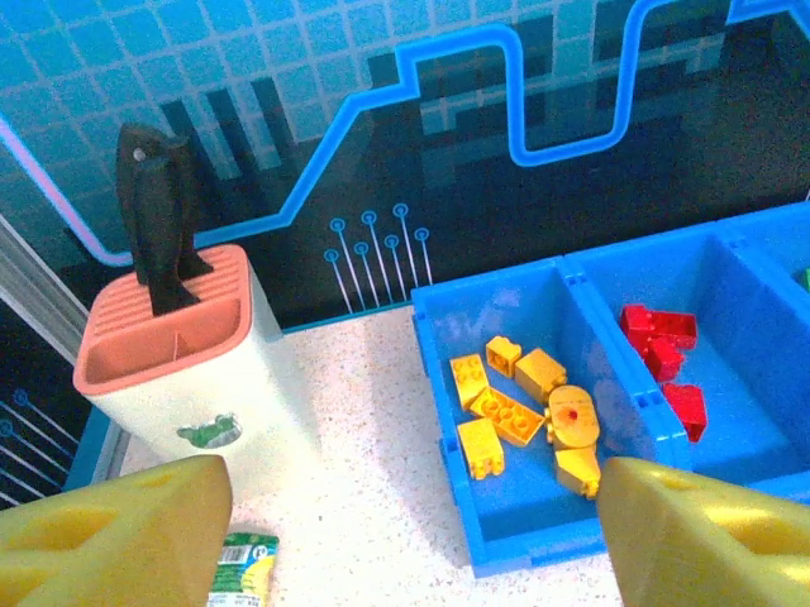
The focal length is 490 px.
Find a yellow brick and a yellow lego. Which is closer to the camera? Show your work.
Yellow brick: at (504, 353), depth ≈ 50.6 cm
Yellow lego: at (482, 448), depth ≈ 43.6 cm
Comparison: 43.6 < 50.6
Closer to the camera: yellow lego
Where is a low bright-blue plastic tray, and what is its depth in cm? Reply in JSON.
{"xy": [727, 272], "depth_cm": 45.5}
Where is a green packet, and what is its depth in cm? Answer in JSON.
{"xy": [246, 563], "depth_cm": 40.9}
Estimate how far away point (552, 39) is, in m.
0.46
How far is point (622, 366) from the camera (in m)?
0.38
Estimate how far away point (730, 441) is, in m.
0.43
